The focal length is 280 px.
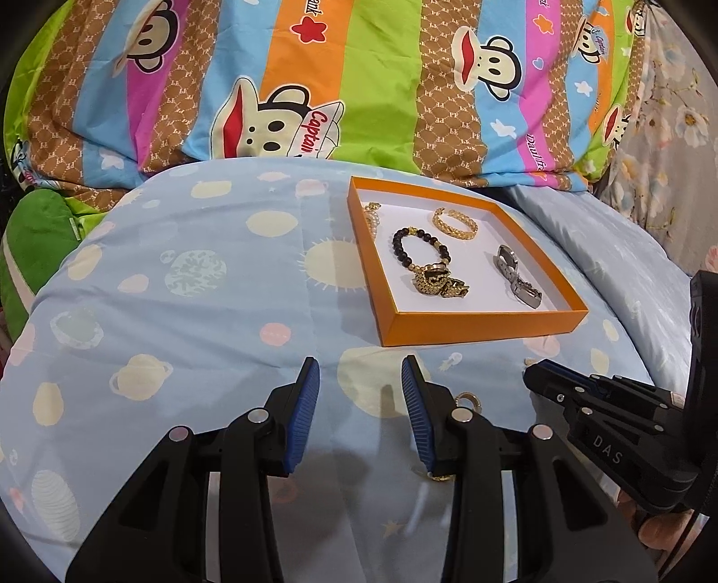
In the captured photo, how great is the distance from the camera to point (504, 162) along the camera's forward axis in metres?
0.465

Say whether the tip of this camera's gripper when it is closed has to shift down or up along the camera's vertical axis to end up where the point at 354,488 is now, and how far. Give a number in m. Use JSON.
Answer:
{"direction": "down", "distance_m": 0.059}

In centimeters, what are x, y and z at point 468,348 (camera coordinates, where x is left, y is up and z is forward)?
(-7.6, -4.0, 17.9)

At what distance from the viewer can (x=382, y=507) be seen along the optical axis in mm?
101

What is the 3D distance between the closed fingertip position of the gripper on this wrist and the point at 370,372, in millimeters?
29

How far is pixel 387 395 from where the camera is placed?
147 mm

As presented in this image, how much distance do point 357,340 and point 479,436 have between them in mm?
113

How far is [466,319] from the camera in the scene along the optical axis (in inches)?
6.41

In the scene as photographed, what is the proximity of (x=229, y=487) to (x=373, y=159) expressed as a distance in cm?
44.7

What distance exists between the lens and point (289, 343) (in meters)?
0.161

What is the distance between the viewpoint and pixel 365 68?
1.223 ft

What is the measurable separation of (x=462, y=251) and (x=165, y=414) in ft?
0.957

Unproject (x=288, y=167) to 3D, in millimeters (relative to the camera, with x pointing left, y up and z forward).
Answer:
(98, 173, 350)

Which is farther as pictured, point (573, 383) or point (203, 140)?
point (203, 140)

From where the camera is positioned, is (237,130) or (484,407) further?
(237,130)

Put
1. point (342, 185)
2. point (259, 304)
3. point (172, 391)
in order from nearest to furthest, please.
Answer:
point (172, 391), point (259, 304), point (342, 185)

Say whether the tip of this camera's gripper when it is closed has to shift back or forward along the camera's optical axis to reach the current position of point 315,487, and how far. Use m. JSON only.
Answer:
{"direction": "back", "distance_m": 0.027}

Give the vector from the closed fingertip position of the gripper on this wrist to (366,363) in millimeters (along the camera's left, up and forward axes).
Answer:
(-5, -8, 29)

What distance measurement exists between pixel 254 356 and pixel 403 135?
0.440m

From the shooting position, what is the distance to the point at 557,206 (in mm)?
423

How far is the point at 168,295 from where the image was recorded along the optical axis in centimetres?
16.5

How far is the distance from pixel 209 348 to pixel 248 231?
0.125m

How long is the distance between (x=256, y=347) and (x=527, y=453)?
14.5 centimetres

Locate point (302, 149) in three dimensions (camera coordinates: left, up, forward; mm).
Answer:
(91, 228, 395)

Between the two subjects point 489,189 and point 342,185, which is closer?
point 342,185

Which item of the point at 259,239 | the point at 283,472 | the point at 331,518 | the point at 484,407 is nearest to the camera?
the point at 283,472

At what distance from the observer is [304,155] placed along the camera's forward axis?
1.277 ft
